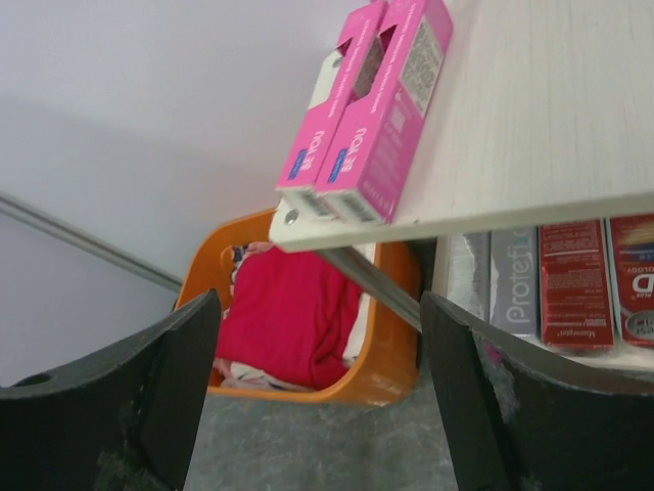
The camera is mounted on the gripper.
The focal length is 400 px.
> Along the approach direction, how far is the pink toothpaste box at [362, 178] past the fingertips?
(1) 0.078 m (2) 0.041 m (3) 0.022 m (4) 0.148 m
1
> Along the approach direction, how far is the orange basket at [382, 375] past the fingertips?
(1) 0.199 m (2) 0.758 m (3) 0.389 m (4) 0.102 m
4
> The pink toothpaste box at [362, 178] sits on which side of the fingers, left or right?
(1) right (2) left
1
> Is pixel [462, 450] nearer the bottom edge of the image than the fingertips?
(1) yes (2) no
1
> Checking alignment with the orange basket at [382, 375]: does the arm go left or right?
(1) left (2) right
2
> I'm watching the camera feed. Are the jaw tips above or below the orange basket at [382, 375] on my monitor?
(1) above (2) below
1
